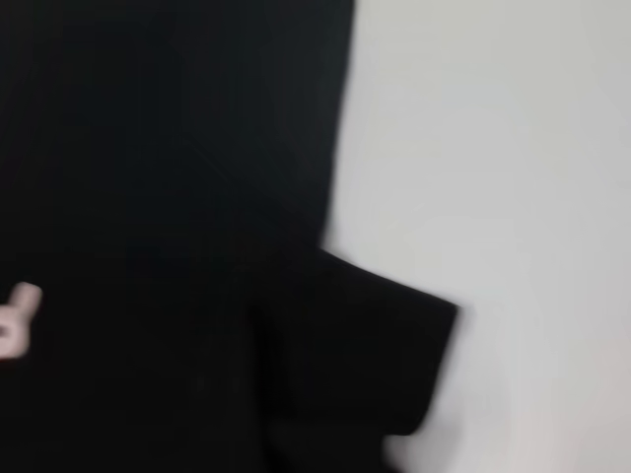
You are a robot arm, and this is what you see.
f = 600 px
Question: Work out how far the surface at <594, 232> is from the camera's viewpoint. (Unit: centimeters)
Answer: Its depth is about 27.7 cm.

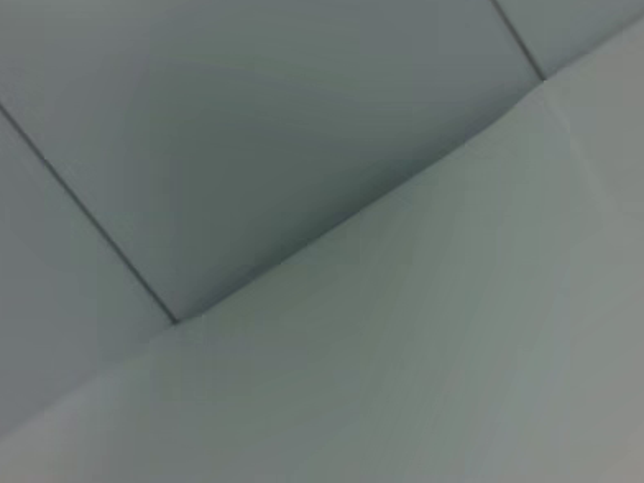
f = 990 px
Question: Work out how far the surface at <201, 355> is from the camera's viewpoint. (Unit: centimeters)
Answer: Its depth is about 85.2 cm.

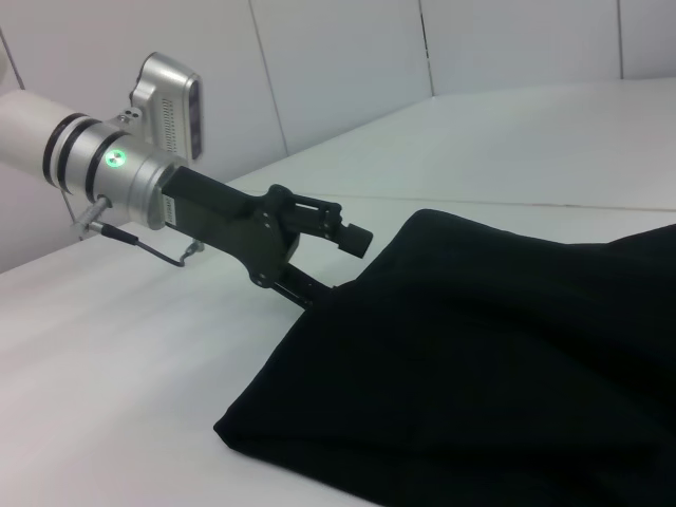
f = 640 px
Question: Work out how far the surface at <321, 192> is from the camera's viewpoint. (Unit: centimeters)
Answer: Its depth is about 86.9 cm.

